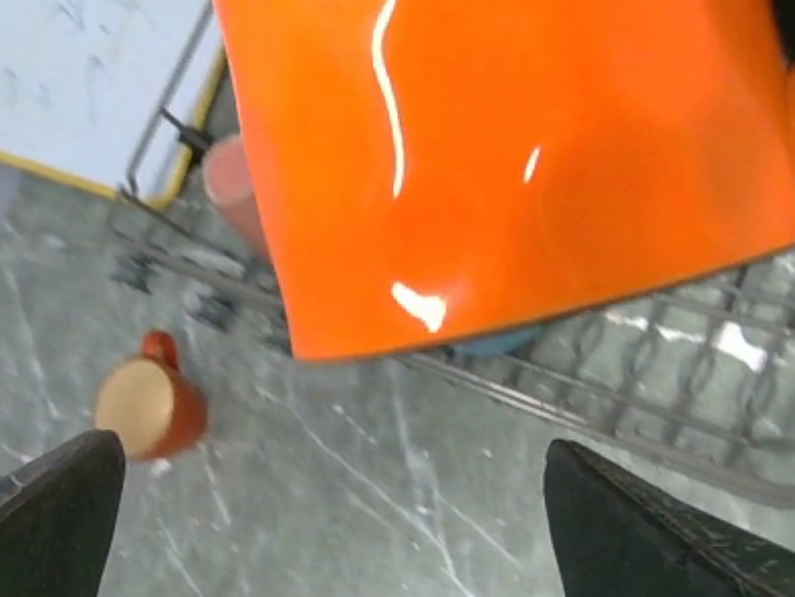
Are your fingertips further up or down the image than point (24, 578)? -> up
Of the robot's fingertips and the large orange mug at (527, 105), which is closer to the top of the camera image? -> the large orange mug at (527, 105)
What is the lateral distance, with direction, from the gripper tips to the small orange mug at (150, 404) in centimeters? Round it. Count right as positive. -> -12
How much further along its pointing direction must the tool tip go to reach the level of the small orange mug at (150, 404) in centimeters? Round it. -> 21
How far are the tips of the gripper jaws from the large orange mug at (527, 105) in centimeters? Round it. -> 8
